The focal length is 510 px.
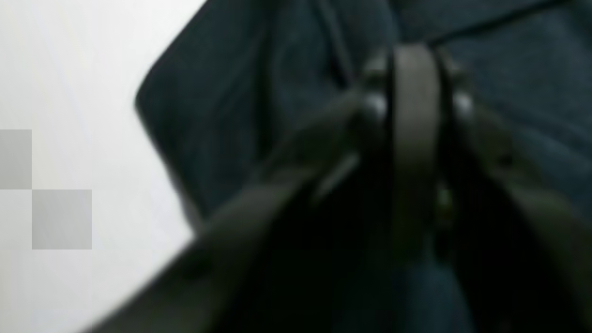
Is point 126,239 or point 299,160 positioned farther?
point 126,239

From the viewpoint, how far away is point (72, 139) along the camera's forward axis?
5.23 inches

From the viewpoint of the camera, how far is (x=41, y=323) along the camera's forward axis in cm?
12.4

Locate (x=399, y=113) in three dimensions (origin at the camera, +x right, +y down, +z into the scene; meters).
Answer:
(0.021, -0.011, 0.100)

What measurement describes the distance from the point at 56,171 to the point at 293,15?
0.068 metres

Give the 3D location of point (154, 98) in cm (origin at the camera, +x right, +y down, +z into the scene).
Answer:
(-3.4, -1.8, 13.6)

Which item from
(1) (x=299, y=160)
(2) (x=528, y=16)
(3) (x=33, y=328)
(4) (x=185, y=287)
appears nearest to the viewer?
(4) (x=185, y=287)

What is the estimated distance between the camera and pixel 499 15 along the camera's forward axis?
152 mm

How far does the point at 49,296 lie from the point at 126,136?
38mm

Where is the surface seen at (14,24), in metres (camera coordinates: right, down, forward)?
(-0.067, -0.035, 0.137)

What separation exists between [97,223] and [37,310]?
20 millimetres

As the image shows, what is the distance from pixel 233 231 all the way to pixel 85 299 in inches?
2.60

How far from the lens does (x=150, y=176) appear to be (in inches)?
5.25

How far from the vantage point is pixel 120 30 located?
14.0 centimetres

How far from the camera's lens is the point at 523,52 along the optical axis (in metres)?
0.153

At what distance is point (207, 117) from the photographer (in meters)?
0.136

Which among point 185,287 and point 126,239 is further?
point 126,239

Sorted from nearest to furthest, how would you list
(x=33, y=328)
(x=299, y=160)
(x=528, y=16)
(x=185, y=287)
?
(x=185, y=287) < (x=299, y=160) < (x=33, y=328) < (x=528, y=16)

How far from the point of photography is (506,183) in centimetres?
7.6

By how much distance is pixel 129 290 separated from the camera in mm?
127

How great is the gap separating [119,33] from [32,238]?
53 mm

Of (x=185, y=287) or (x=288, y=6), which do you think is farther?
(x=288, y=6)
